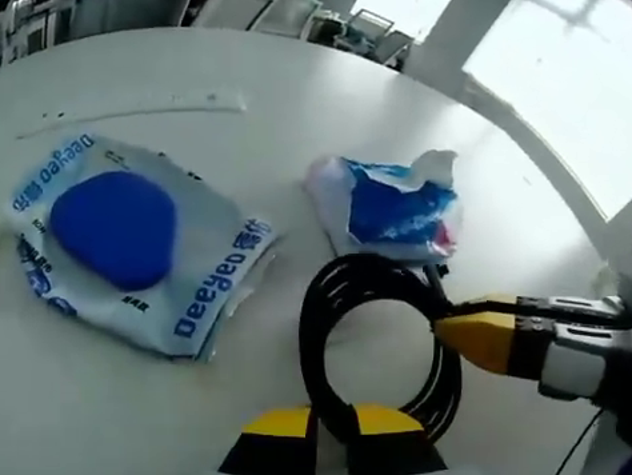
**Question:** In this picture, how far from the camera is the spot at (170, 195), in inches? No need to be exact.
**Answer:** 7 inches

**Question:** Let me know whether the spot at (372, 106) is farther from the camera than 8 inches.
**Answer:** yep

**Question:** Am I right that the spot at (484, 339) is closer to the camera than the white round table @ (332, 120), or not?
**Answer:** yep

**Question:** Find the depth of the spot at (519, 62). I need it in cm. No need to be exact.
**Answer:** 152 centimetres

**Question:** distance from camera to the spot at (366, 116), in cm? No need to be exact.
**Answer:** 39 centimetres

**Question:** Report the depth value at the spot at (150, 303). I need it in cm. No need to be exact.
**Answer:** 13 centimetres

